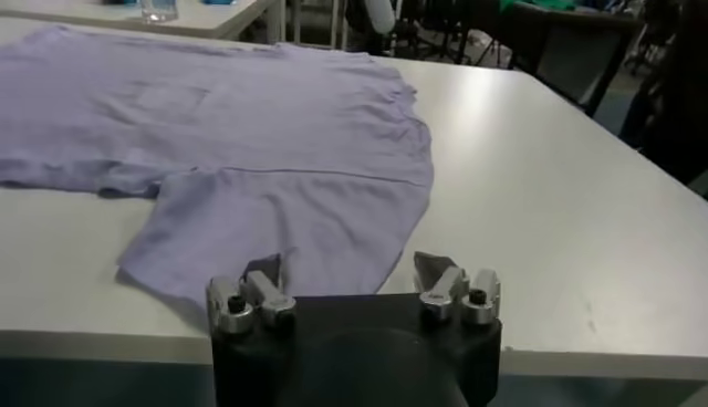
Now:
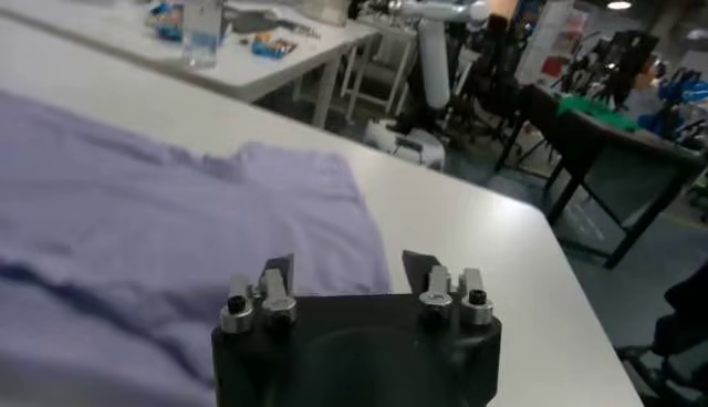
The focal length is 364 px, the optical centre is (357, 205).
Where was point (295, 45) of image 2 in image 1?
out of view
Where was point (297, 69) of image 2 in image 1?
[253, 10]
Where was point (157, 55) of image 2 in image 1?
[117, 17]
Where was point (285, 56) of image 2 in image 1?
[238, 1]
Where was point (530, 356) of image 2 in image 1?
[571, 161]
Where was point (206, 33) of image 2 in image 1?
out of view
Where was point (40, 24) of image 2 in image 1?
out of view
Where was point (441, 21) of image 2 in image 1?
out of view
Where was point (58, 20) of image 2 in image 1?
out of view
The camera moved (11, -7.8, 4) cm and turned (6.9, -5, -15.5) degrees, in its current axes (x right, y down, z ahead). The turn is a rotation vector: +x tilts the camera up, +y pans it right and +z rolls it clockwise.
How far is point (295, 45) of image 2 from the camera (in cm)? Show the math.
In image 1: out of view, so can't triangulate
Estimated depth ~ 122.5 cm
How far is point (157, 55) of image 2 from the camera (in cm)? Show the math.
In image 1: (117, 17)
Lens distortion: small
Corrected for the turn = (117, 17) rotated by (-6.9, 5, 15.5) degrees = (218, 29)
Disparity in x = 218 - 157 = 61 px
Pixels from centre = 218 - 357 = -139 px
Depth = (focal length * move right - pixels from centre * move ahead) / disparity = (364 * 11 - (-139) * 4) / 61 = (4004 - (-556)) / 61 = 4560 / 61 = 74.8 cm
